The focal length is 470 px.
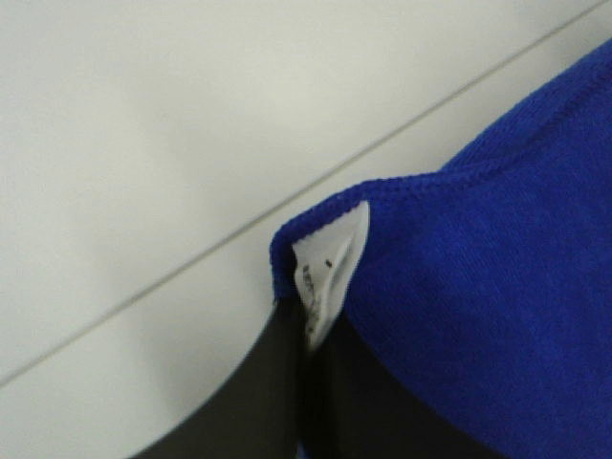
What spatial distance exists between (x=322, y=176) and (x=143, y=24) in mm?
181

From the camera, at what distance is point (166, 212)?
0.288 metres

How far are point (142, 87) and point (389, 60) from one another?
17.1 centimetres

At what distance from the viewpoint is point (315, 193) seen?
28.7 centimetres

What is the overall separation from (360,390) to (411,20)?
1.040 ft

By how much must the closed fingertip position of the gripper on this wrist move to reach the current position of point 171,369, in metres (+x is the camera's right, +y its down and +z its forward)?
(-0.070, 0.053, 0.129)

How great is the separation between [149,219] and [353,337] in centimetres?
21.8

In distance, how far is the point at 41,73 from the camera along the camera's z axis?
1.092ft

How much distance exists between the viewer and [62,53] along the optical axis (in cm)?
33.9

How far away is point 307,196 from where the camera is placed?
0.286 m

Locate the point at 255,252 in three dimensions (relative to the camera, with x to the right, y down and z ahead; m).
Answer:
(-0.028, 0.026, 0.274)

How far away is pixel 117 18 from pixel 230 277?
0.716 feet

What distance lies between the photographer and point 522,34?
0.329m

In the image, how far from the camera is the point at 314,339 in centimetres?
10.0

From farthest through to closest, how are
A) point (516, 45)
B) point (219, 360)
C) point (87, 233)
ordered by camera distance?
point (516, 45) → point (87, 233) → point (219, 360)

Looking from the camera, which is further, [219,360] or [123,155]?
[123,155]

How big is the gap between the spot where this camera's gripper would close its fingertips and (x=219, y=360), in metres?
0.145

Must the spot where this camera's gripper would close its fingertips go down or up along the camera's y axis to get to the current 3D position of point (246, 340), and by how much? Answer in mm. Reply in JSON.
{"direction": "down", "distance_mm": 39}

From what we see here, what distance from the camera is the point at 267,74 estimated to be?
327mm

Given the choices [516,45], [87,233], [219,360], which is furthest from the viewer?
[516,45]

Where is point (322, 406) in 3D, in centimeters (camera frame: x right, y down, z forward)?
(0.4, 3.8, 9.0)

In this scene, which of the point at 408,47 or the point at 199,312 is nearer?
the point at 199,312

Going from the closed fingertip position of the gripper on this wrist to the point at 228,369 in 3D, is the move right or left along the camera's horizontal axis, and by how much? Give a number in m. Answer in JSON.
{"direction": "left", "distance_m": 0.040}

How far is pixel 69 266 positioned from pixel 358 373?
244mm

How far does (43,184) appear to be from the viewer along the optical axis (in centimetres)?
30.0

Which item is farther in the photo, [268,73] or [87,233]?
[268,73]

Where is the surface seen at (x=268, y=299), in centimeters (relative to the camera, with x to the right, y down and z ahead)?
(-2.0, 5.1, 26.3)
